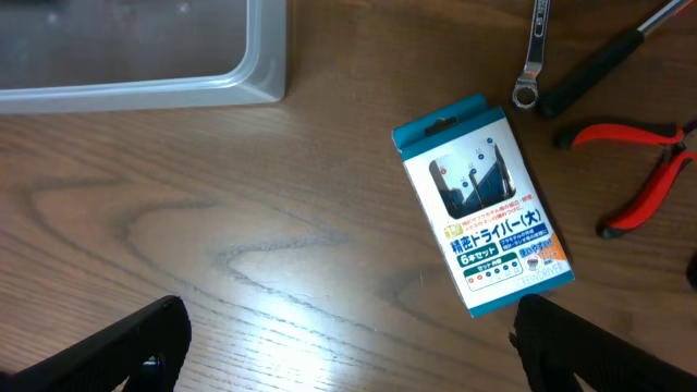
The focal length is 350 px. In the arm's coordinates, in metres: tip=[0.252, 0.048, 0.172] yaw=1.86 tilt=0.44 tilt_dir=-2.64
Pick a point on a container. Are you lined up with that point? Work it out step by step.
Container: pixel (100, 54)
Spot straight below the gripper: (369, 238)
Error right in the picture ≈ -0.230 m
Error up in the picture ≈ 0.153 m
Picture right, in the arm's axes = (cos(yaw), sin(yaw)) = (cos(1.86), sin(1.86)) = (-0.285, 0.958)
Picture up, in the arm's axes = (-sin(yaw), cos(yaw)) = (-0.958, -0.285)
Move = error right · picture right + error up · picture up = -0.230 · (-0.285, 0.958) + 0.153 · (-0.958, -0.285) = (-0.081, -0.264) m
Goal = tip + move = (0.252, 0.048) + (-0.081, -0.264) = (0.171, -0.216) m
Length of the move = √((-0.081)² + (-0.264)²) = 0.276 m
Lined up (within 0.02 m)? 0.276 ≥ 0.02, so no
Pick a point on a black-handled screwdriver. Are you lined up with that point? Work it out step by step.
Black-handled screwdriver: pixel (560, 98)
Spot straight below the gripper: (369, 238)
Error right in the picture ≈ 0.136 m
Error up in the picture ≈ 0.103 m
Picture right, in the arm's axes = (cos(yaw), sin(yaw)) = (cos(1.86), sin(1.86)) = (-0.285, 0.958)
Picture up, in the arm's axes = (-sin(yaw), cos(yaw)) = (-0.958, -0.285)
Move = error right · picture right + error up · picture up = 0.136 · (-0.285, 0.958) + 0.103 · (-0.958, -0.285) = (-0.137, 0.101) m
Goal = tip + move = (0.252, 0.048) + (-0.137, 0.101) = (0.115, 0.149) m
Length of the move = √((-0.137)² + 0.101²) = 0.170 m
Lined up (within 0.02 m)? 0.170 ≥ 0.02, so no
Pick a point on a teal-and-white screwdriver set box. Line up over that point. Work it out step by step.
Teal-and-white screwdriver set box: pixel (497, 235)
Spot straight below the gripper: (369, 238)
Error right in the picture ≈ 0.089 m
Error up in the picture ≈ 0.006 m
Picture right, in the arm's axes = (cos(yaw), sin(yaw)) = (cos(1.86), sin(1.86)) = (-0.285, 0.958)
Picture up, in the arm's axes = (-sin(yaw), cos(yaw)) = (-0.958, -0.285)
Move = error right · picture right + error up · picture up = 0.089 · (-0.285, 0.958) + 0.006 · (-0.958, -0.285) = (-0.031, 0.084) m
Goal = tip + move = (0.252, 0.048) + (-0.031, 0.084) = (0.221, 0.132) m
Length of the move = √((-0.031)² + 0.084²) = 0.090 m
Lined up before moving (within 0.02 m)? 0.090 ≥ 0.02, so no
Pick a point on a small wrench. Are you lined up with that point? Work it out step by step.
Small wrench: pixel (526, 96)
Spot straight below the gripper: (369, 238)
Error right in the picture ≈ 0.115 m
Error up in the picture ≈ 0.108 m
Picture right, in the arm's axes = (cos(yaw), sin(yaw)) = (cos(1.86), sin(1.86)) = (-0.285, 0.958)
Picture up, in the arm's axes = (-sin(yaw), cos(yaw)) = (-0.958, -0.285)
Move = error right · picture right + error up · picture up = 0.115 · (-0.285, 0.958) + 0.108 · (-0.958, -0.285) = (-0.136, 0.079) m
Goal = tip + move = (0.252, 0.048) + (-0.136, 0.079) = (0.116, 0.127) m
Length of the move = √((-0.136)² + 0.079²) = 0.157 m
Lined up (within 0.02 m)? 0.157 ≥ 0.02, so no
